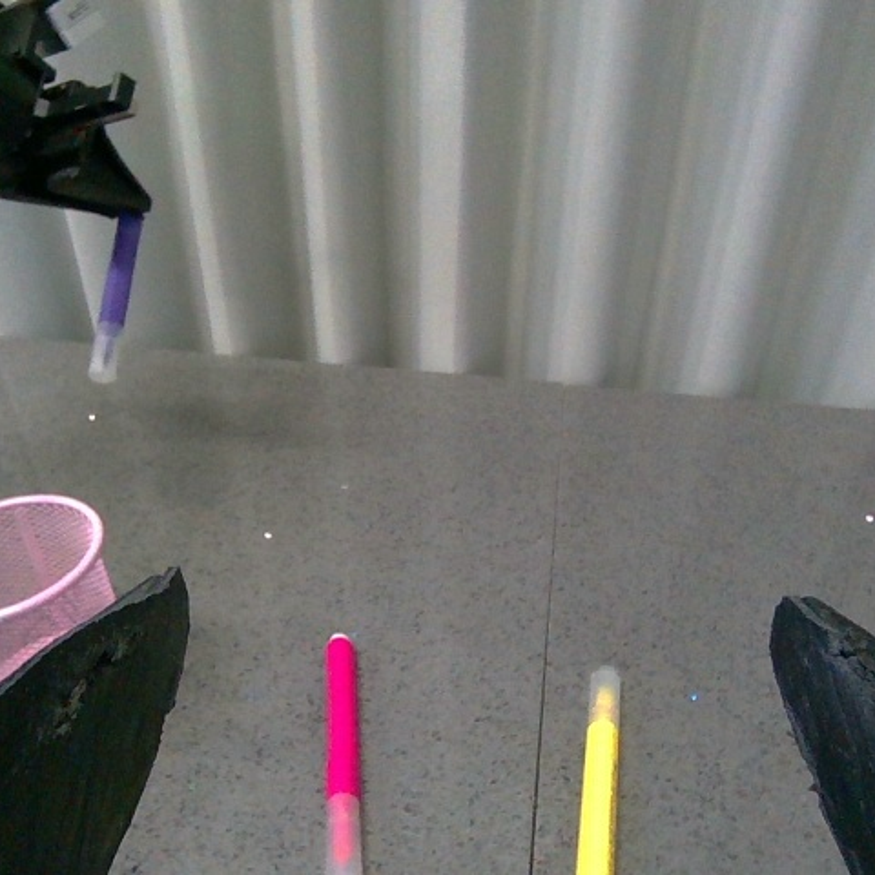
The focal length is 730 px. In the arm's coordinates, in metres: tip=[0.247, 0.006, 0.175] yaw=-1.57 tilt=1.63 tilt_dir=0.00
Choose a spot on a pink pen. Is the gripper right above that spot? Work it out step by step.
Pink pen: at (343, 766)
Going straight down, the gripper lands: below the image
Gap right in the image ≈ -0.050 m
Gap up in the image ≈ 0.148 m
Image right, in the arm's axes = (cos(yaw), sin(yaw)) = (cos(-1.57), sin(-1.57)) = (0.001, -1.000)
Image up, in the arm's axes = (-sin(yaw), cos(yaw)) = (1.000, 0.001)
Move = gap right × image right + gap up × image up = -0.050 × (0.001, -1.000) + 0.148 × (1.000, 0.001) = (0.148, 0.050) m
Goal = tip + move = (0.247, 0.006) + (0.148, 0.050) = (0.395, 0.056) m
Distance to move = √(0.148² + 0.050²) = 0.156 m
Lined up (within 0.02 m)? 0.156 ≥ 0.02, so no
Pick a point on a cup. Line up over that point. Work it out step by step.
Cup: at (4, 578)
Going straight down, the gripper lands: below the image
Gap right in the image ≈ -0.223 m
Gap up in the image ≈ 0.214 m
Image right, in the arm's axes = (cos(yaw), sin(yaw)) = (cos(-1.57), sin(-1.57)) = (0.001, -1.000)
Image up, in the arm's axes = (-sin(yaw), cos(yaw)) = (1.000, 0.001)
Move = gap right × image right + gap up × image up = -0.223 × (0.001, -1.000) + 0.214 × (1.000, 0.001) = (0.214, 0.223) m
Goal = tip + move = (0.247, 0.006) + (0.214, 0.223) = (0.461, 0.229) m
Distance to move = √(0.214² + 0.223²) = 0.309 m
Lined up before moving (within 0.02 m)? 0.309 ≥ 0.02, so no
